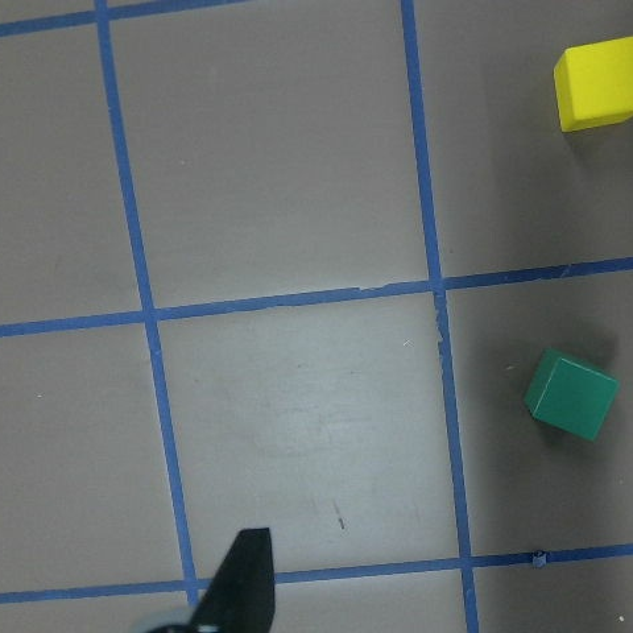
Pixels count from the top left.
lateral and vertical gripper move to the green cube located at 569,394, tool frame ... 10.4 cm to the right and 3.1 cm down
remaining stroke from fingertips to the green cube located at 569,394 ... 28.8 cm
